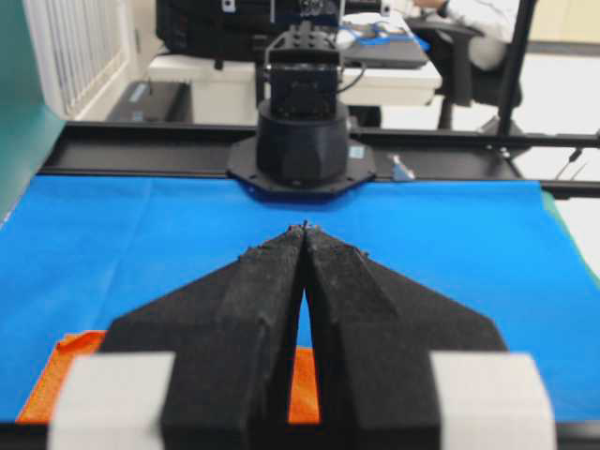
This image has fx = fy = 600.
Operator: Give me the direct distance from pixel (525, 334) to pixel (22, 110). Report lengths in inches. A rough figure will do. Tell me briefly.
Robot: 27 inches
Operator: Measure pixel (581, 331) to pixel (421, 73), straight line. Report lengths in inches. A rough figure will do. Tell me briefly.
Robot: Roughly 35 inches.
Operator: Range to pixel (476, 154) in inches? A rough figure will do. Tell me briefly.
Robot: Its depth is about 35 inches.
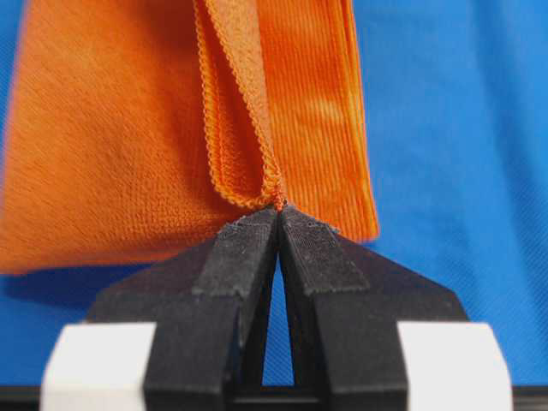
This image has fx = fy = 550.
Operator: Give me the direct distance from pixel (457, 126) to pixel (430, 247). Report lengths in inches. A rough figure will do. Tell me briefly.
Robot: 2 inches
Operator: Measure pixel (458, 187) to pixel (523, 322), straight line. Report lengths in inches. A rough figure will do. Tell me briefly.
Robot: Roughly 2 inches.
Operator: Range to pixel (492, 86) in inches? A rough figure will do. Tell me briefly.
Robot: Its depth is about 9 inches.
